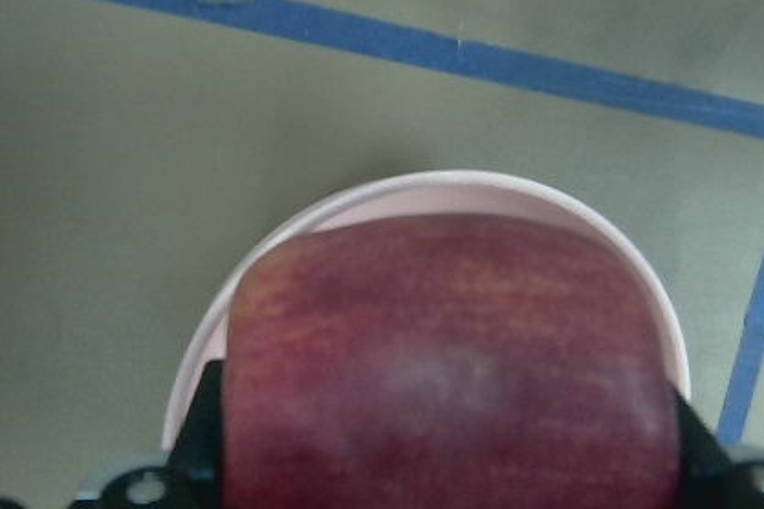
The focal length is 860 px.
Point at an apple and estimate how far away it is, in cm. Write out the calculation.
Location: (451, 465)
Edges: (226, 427), (675, 427)
Apparent size = 675 − 226 = 449 px
Physical size ≈ 6.2 cm
Depth = focal length × physical size / apparent size = 860 × 6.2 / 449 = 11.9 cm
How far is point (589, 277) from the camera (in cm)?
12.7
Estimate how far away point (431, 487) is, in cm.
11.1
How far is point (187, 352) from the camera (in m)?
0.215
